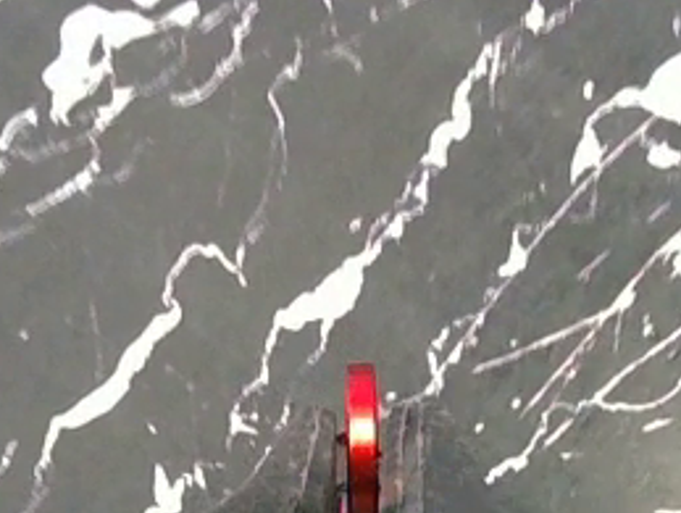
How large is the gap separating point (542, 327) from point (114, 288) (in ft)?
0.425

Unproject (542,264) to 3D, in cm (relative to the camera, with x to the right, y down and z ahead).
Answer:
(5.3, 0.2, 26.8)

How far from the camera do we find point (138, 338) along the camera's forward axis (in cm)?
30.5

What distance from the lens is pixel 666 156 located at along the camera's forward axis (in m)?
0.265

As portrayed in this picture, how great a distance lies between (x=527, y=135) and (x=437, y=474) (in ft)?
0.610

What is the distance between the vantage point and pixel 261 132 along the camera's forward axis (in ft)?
1.024

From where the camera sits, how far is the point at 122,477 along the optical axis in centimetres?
29.3

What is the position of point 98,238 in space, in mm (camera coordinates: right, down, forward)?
(-73, -5, 321)

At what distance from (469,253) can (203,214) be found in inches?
3.25

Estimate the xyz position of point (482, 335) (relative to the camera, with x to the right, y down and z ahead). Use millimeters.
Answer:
(37, 21, 268)

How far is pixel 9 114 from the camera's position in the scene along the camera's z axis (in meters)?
0.349

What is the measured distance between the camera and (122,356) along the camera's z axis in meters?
0.305

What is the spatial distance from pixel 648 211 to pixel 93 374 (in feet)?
0.538

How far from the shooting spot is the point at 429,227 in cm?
28.3

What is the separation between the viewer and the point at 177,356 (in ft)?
0.979

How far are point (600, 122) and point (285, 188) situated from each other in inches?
3.60

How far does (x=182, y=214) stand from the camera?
1.027 feet

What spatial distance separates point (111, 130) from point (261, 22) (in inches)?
2.28
